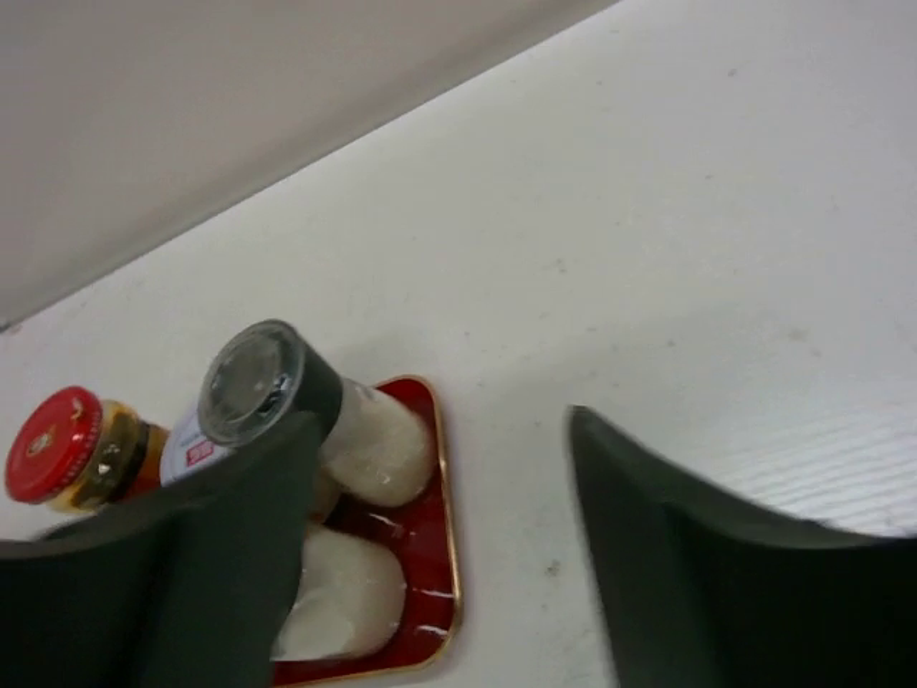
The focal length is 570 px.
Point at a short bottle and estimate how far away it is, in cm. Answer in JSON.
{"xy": [265, 376], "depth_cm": 24.6}
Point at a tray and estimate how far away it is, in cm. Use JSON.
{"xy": [419, 529], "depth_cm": 32.8}
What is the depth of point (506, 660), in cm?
27.7
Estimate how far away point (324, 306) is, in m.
0.461
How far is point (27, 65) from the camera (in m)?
0.488
